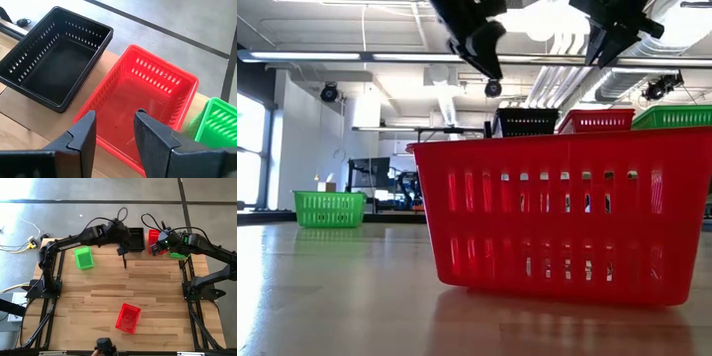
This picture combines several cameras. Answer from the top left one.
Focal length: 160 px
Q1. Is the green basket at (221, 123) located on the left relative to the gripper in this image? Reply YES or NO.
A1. NO.

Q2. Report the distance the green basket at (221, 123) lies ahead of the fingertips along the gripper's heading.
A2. Approximately 0.114 m.

